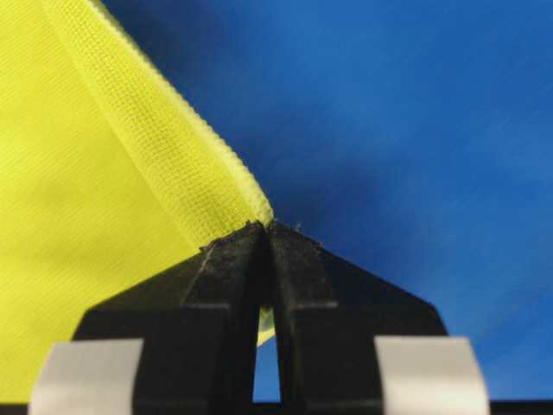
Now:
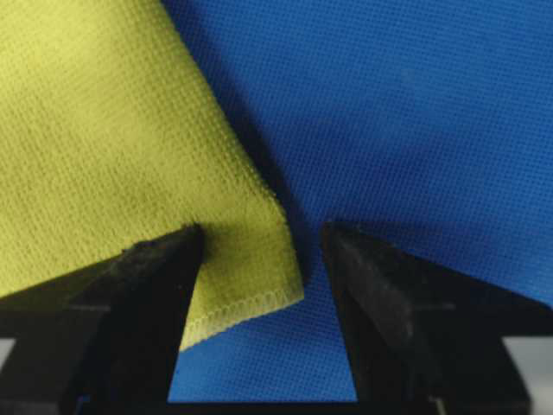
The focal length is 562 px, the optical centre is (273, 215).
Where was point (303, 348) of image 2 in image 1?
out of view
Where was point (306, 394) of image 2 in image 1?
out of view
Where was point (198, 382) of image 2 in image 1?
out of view
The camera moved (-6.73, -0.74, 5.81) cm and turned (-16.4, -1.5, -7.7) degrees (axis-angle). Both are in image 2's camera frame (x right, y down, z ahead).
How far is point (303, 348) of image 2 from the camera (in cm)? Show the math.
Same point in image 1: out of view, so can't triangulate
Depth by eye ≈ 17.2 cm
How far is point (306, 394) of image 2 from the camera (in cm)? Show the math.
Same point in image 1: out of view, so can't triangulate
Depth by eye ≈ 17.3 cm
